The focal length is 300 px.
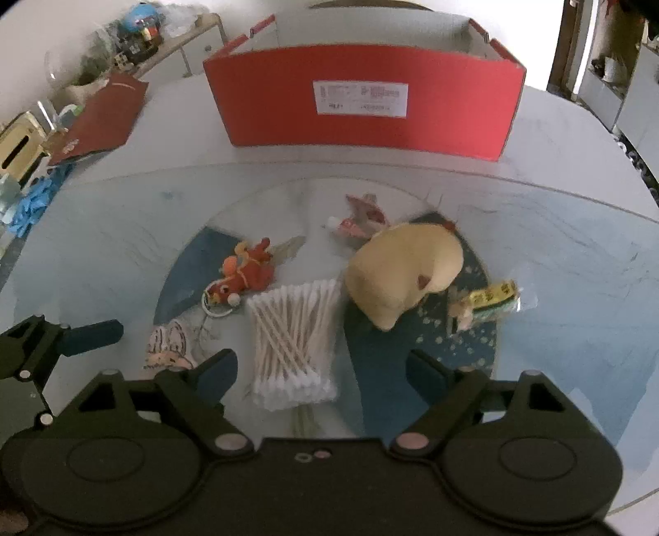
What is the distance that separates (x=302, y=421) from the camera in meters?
0.164

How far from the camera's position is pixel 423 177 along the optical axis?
0.251 meters

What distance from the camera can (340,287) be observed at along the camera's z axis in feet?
0.608

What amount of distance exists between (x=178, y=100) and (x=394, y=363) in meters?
0.525

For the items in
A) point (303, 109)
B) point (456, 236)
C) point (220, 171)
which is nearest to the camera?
point (456, 236)

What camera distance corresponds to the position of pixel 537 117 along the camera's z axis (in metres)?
0.300

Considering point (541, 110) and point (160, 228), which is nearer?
point (160, 228)

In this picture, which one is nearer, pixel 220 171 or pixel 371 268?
pixel 371 268

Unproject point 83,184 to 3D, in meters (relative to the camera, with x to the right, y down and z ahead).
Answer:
(-0.359, -0.145, 0.340)

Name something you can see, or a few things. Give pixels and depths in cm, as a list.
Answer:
- tan plush (403, 271): 15.4 cm
- open red box (367, 103): 23.3 cm
- yellow-green sachet (489, 301): 16.8 cm
- red box lid (102, 115): 37.8 cm

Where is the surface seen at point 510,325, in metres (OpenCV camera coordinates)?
(0.125, 0.030, 0.176)

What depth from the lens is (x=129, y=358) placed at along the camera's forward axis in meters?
0.194

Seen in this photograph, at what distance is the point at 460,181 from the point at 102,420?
0.943 ft

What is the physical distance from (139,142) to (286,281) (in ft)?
1.173

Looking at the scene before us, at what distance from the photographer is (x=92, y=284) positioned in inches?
9.32

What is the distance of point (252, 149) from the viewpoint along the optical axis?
30.1 centimetres

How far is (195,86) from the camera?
0.443m

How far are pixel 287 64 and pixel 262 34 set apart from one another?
0.166 meters
